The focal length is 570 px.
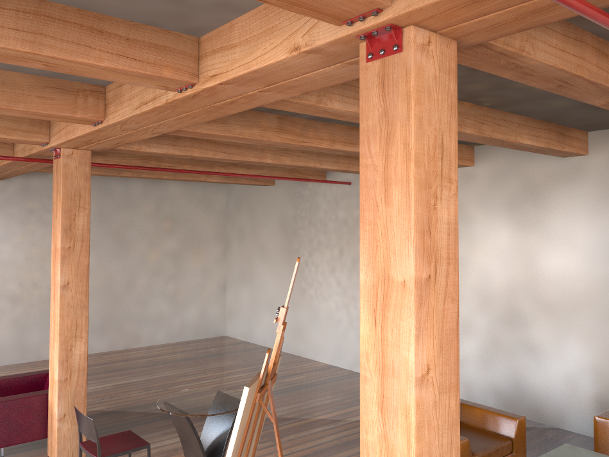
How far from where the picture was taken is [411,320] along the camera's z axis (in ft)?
7.19

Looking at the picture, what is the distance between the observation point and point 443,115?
7.55ft

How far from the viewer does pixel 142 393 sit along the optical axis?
7934 mm

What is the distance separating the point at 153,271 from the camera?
11.2 metres

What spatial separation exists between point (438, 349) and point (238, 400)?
2684 millimetres

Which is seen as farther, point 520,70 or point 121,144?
point 121,144

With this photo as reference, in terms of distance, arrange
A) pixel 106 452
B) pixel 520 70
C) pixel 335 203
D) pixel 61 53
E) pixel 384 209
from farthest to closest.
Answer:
pixel 335 203
pixel 106 452
pixel 520 70
pixel 61 53
pixel 384 209

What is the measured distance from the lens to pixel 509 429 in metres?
5.29

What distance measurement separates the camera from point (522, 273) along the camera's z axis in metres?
7.02

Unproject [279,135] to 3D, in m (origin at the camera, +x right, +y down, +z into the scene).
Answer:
(-0.24, -0.90, 5.45)

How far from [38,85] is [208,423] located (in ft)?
9.72

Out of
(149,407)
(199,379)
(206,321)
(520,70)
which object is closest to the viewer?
(520,70)

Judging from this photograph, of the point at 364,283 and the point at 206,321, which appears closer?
the point at 364,283

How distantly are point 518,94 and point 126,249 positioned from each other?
8192 mm

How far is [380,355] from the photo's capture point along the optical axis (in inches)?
91.0

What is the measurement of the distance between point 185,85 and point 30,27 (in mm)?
888

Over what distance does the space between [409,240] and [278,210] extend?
8694 millimetres

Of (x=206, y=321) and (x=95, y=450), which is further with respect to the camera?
(x=206, y=321)

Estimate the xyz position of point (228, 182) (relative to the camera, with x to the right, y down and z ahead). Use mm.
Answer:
(-1373, -833, 10258)

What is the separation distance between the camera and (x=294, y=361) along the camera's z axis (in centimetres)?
995

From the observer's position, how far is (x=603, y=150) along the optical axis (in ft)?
20.6

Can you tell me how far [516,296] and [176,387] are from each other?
4.84 m

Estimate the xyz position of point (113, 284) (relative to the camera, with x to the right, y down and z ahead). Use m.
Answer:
(-3.58, 1.05, 10.67)
